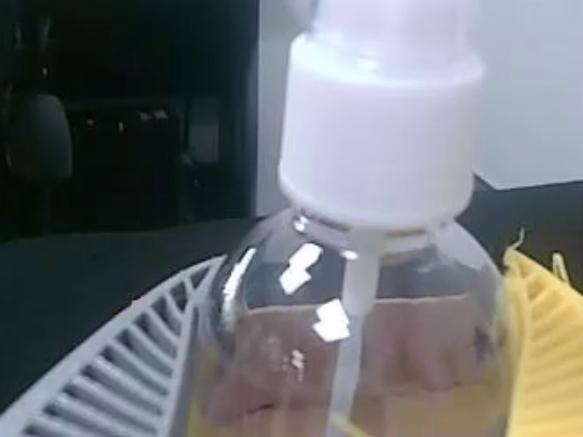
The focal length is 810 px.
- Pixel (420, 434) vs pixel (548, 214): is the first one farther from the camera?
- no
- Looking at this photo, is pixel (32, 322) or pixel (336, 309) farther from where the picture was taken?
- pixel (32, 322)
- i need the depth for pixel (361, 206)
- 99 millimeters
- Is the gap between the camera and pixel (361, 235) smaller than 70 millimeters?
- no
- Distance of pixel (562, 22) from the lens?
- 1187 millimeters
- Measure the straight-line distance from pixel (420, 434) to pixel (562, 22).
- 1200 millimeters
